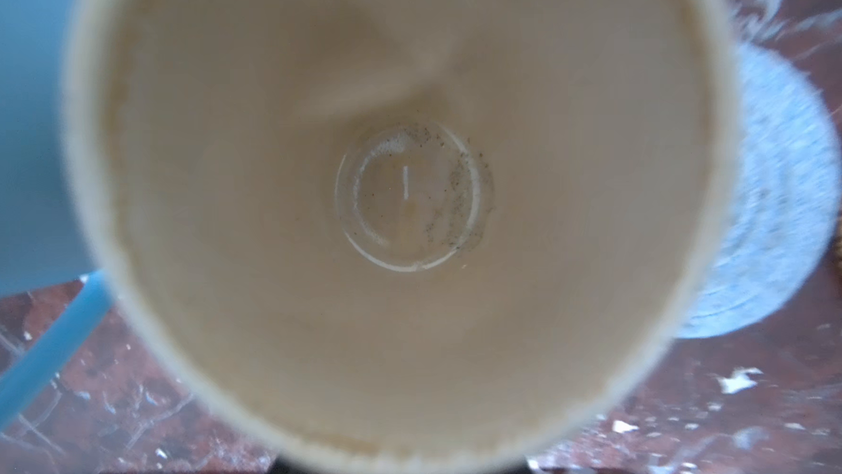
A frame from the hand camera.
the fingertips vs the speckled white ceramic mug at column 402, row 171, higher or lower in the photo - lower
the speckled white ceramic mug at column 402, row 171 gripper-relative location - 0.003 meters right, 0.056 meters up, 0.063 meters forward
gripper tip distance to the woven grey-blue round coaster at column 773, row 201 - 0.163 meters
